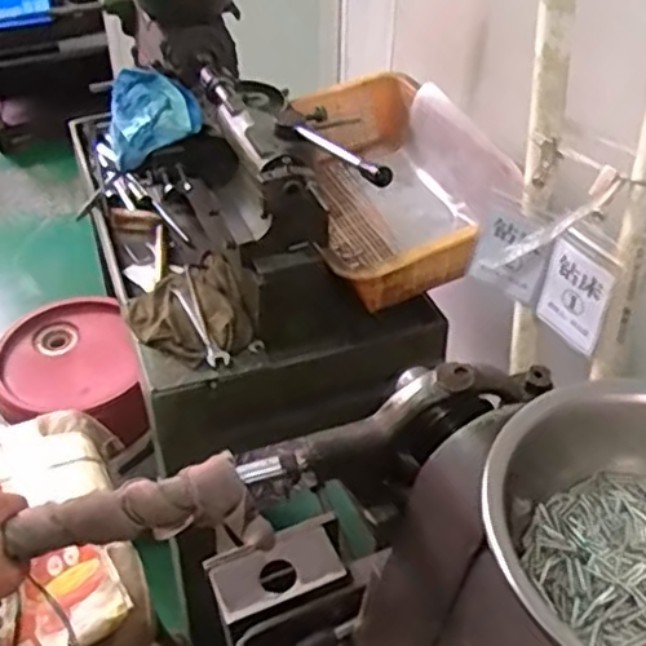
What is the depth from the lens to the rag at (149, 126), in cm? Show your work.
Edges: (135, 68), (135, 170)
Real span across the view: about 12.9 cm
Apparent span = 170 - 68 = 102 px
Focal length: about 780 px
Depth = focal length * real span / apparent span = 780 * 12.9 / 102 = 98.6 cm
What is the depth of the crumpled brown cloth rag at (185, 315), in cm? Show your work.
Edges: (126, 308), (259, 308)
Real span across the view: about 16.2 cm
Apparent span = 259 - 126 = 133 px
Depth = focal length * real span / apparent span = 780 * 16.2 / 133 = 95.0 cm
